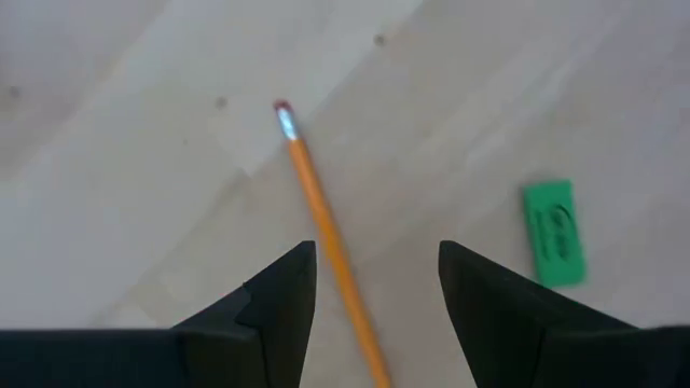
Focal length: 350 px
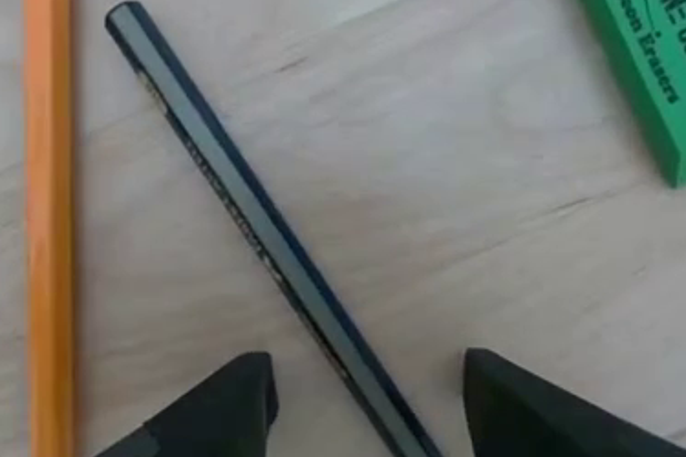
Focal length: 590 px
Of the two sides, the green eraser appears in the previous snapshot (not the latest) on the right.
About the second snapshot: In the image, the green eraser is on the right.
